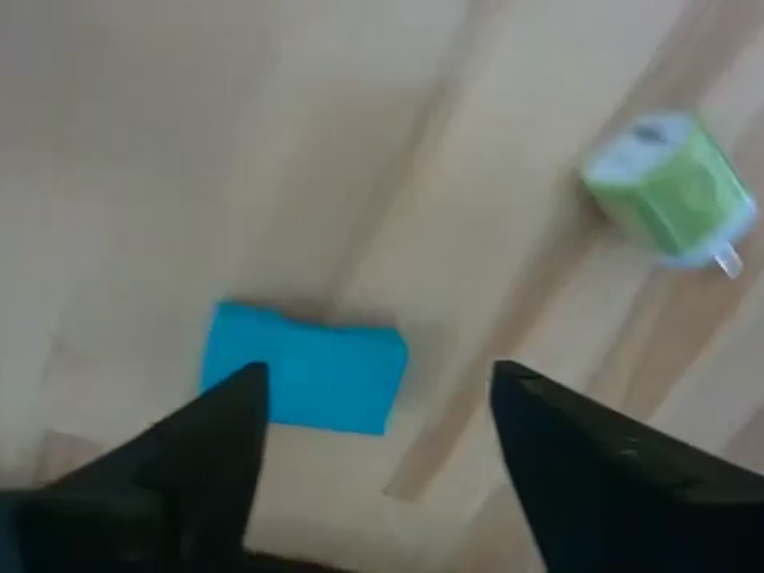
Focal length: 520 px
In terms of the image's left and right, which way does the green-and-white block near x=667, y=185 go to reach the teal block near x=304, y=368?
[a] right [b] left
[b]

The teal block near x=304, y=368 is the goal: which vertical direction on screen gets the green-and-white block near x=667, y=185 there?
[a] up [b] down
[b]

